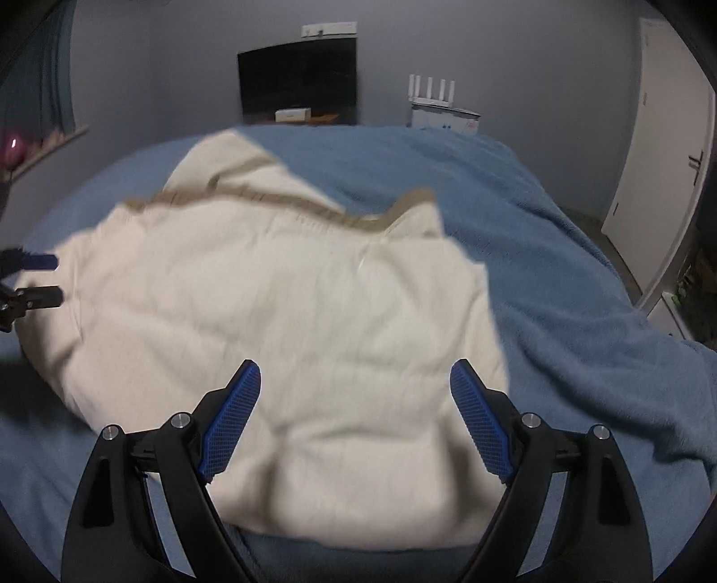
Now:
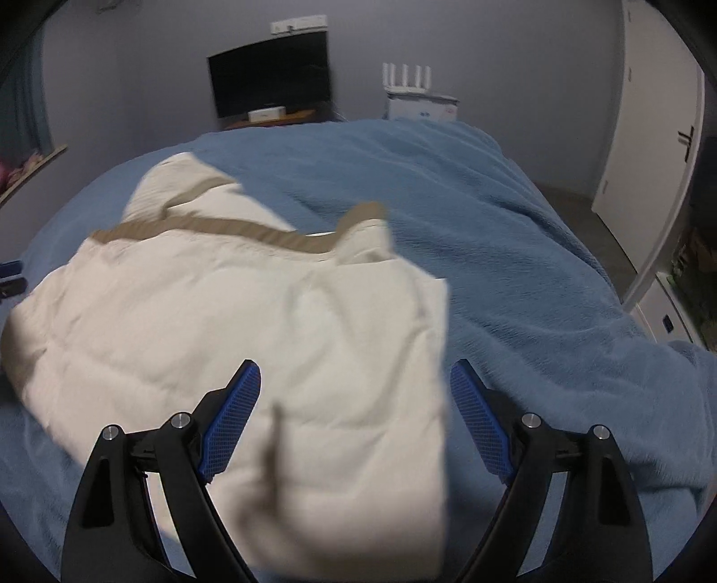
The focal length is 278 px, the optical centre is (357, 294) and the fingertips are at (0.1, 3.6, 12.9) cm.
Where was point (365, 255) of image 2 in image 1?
[419, 234]
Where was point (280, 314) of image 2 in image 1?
[336, 282]
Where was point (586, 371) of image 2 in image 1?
[607, 352]
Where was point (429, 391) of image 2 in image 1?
[493, 348]
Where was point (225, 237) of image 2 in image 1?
[280, 210]
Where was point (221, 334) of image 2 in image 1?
[277, 294]
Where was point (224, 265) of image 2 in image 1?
[279, 233]
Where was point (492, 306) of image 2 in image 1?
[524, 294]
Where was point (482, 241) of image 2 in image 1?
[512, 237]
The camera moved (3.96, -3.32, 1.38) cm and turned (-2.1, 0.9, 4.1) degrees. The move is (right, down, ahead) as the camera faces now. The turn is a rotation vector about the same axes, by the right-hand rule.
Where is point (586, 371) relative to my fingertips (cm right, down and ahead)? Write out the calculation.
In image 1: (607, 352)
Lens distortion: too large to triangulate
Depth ≈ 16.8 cm
Right of the camera ≈ 19.4 cm
Down from the camera ≈ 6.5 cm
From the fingertips = (right, down, depth) − fingertips = (19.4, 6.5, 16.8) − (0.1, 3.6, 12.9) = (19.3, 2.9, 3.9) cm
Between the fingers? no
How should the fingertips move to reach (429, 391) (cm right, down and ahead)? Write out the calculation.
In image 1: (493, 348)
Lens distortion: large, but it mostly cancels out here
With the camera's turn undone = (493, 348) rotated by (2.1, -0.9, -4.1) degrees = (490, 328)
Shift in y = 328 − 391 = -63 px
Pixels from centre = 328 − 294 = 34 px
Depth = (focal length × move down − pixels from centre × move ahead) / shift = (278 × (-3.32) − 34 × 1.38) / (-63) = (-922.96 − 46.92) / (-63) = -969.88 / (-63) = 15.4 cm
Right of the camera ≈ 4.2 cm
Down from the camera ≈ 5.7 cm
From the fingertips = (right, down, depth) − fingertips = (4.2, 5.7, 15.4) − (0.1, 3.6, 12.9) = (4.1, 2.1, 2.5) cm
Between the fingers? no
